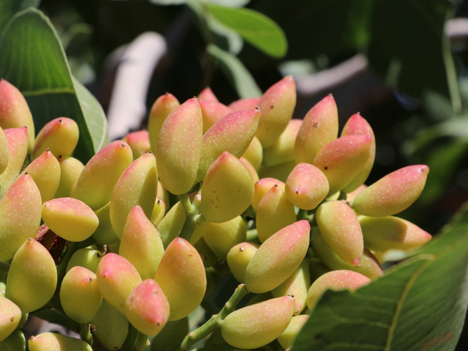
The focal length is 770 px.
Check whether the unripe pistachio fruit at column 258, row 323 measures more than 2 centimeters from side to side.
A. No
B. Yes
A
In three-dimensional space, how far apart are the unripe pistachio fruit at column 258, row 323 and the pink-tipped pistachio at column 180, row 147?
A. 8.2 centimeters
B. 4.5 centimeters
B
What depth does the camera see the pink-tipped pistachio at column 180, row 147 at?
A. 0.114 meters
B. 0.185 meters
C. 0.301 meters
B
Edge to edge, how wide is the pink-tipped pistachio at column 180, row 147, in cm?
1.1 centimeters.
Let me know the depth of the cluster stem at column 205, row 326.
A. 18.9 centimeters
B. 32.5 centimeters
A
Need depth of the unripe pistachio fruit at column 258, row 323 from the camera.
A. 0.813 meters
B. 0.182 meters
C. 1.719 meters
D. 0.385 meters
B
